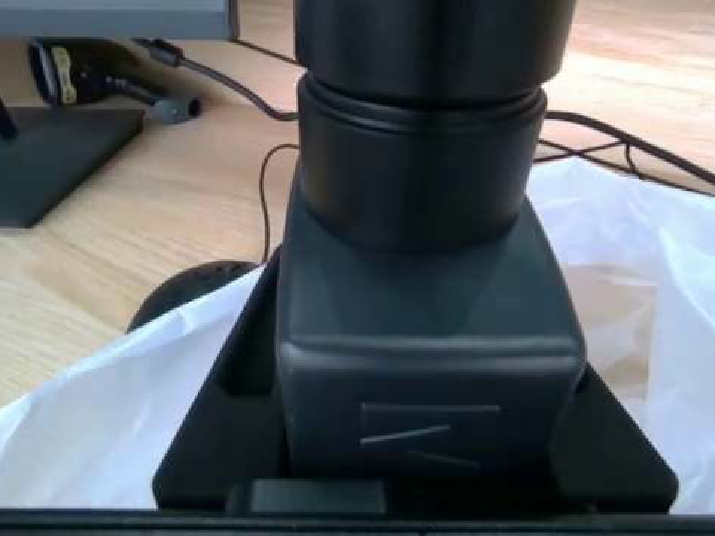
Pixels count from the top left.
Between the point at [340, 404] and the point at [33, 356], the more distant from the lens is the point at [33, 356].
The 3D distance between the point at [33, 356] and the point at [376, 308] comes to 235mm.
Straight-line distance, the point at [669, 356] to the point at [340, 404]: 140mm.
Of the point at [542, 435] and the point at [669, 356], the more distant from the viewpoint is the point at [669, 356].
